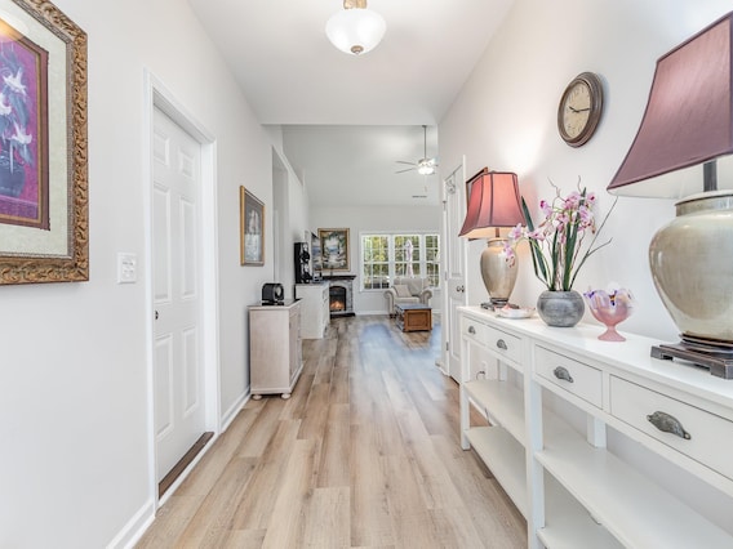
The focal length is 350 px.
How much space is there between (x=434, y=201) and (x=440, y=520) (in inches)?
315

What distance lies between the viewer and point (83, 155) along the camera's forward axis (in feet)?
4.06

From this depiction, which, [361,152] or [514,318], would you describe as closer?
[514,318]

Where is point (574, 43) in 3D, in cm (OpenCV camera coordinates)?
(95, -106, 160)

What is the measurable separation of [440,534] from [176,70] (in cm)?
266

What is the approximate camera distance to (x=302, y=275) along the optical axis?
21.4ft

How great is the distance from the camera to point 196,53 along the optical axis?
2212mm

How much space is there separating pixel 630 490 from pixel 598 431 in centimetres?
33

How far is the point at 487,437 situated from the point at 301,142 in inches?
211

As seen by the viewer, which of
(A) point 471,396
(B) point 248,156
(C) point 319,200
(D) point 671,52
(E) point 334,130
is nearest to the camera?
(D) point 671,52

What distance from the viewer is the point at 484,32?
7.69ft

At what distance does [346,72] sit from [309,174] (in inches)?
187

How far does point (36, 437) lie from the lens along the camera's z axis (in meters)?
1.07

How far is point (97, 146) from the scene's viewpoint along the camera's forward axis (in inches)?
52.7

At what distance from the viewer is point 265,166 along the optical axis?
397 cm

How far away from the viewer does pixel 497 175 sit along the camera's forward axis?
1.94 metres

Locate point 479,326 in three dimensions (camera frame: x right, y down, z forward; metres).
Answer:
(0.62, 0.29, 1.93)

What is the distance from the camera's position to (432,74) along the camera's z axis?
2.81m

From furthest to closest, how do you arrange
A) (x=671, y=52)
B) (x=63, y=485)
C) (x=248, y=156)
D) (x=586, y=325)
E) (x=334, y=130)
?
(x=334, y=130) > (x=248, y=156) > (x=586, y=325) > (x=63, y=485) > (x=671, y=52)

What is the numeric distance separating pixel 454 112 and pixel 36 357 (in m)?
3.37

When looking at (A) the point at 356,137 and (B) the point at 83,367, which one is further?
(A) the point at 356,137

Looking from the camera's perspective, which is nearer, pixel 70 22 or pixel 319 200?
pixel 70 22

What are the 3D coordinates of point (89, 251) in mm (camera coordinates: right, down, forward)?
(-1003, -83, 1295)
